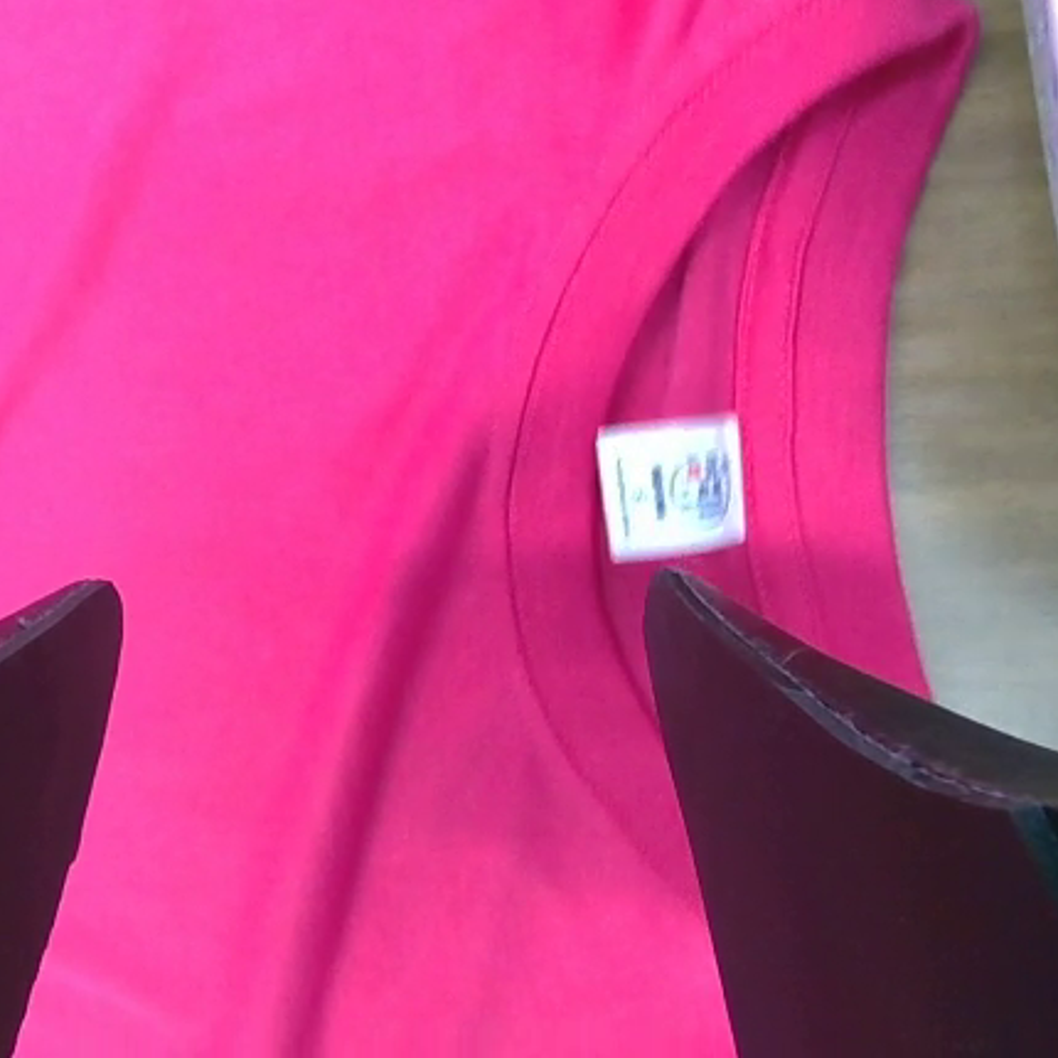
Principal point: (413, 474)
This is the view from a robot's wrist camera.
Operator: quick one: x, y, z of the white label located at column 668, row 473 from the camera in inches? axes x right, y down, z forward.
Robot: 2.1, 0.0, 7.9
